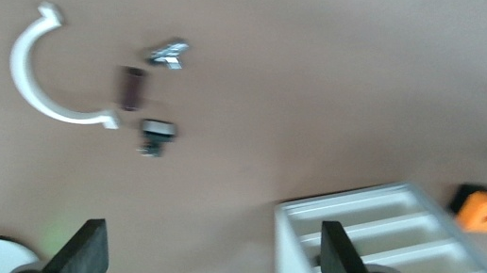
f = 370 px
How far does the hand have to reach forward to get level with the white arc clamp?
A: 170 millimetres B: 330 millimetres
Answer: B
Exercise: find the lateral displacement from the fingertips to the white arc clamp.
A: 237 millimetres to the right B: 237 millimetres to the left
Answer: B
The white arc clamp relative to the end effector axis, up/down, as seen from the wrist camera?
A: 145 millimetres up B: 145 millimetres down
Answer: A
